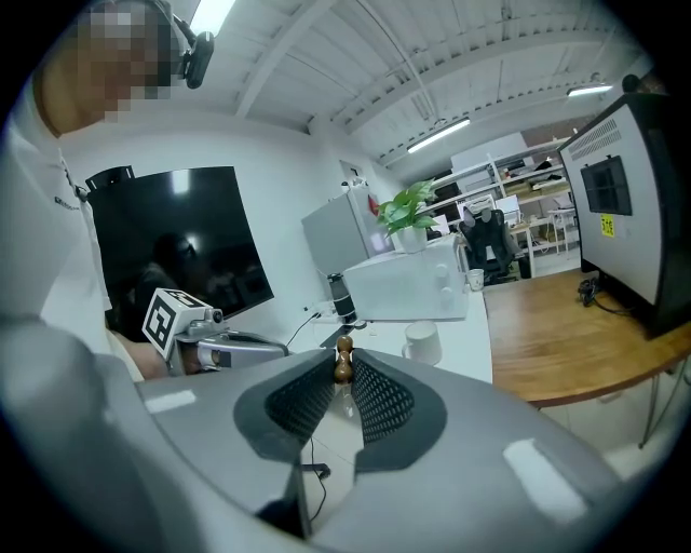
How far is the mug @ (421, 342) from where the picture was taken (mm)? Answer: 347 mm
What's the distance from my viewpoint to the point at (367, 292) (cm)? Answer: 68.2 cm
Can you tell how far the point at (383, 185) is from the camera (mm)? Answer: 3081 mm
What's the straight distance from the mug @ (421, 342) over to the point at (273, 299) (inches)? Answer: 40.7 in
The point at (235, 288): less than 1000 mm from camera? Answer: yep
